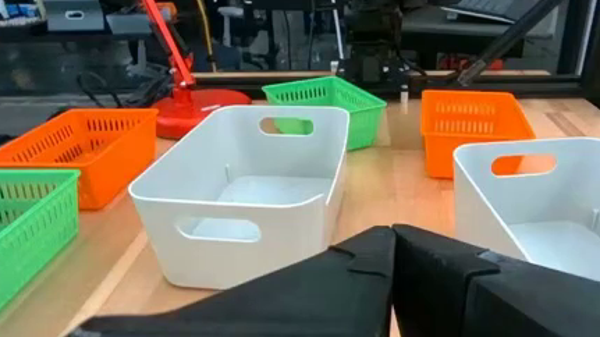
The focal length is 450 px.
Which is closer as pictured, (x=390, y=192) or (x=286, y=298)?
(x=286, y=298)

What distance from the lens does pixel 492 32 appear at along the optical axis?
0.890 metres

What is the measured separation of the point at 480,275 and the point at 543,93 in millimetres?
768

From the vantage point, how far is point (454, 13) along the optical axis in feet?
3.243

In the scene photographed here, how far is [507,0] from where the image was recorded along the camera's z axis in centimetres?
102.8

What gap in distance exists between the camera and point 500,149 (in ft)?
1.189

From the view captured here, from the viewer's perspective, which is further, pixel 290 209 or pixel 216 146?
pixel 216 146

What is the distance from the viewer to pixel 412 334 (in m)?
0.083

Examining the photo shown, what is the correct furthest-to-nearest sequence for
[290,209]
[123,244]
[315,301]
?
[123,244]
[290,209]
[315,301]

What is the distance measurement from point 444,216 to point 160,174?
25.5cm

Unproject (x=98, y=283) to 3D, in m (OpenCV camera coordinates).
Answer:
(-0.156, 0.090, 0.370)

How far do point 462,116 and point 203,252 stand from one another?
1.225 feet

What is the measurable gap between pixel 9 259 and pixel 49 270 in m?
0.048

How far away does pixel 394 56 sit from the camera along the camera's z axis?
74.0cm

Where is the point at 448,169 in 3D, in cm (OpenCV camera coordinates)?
(16.3, 0.1, 48.0)

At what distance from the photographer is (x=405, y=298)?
3.37 inches

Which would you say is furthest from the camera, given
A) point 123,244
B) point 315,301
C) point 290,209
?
point 123,244

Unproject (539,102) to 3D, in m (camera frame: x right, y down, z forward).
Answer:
(0.389, -0.108, 0.693)

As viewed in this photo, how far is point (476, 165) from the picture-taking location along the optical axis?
0.364 m

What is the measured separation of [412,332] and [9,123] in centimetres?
342.3

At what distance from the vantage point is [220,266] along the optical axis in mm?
338

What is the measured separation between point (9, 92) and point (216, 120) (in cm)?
340.7
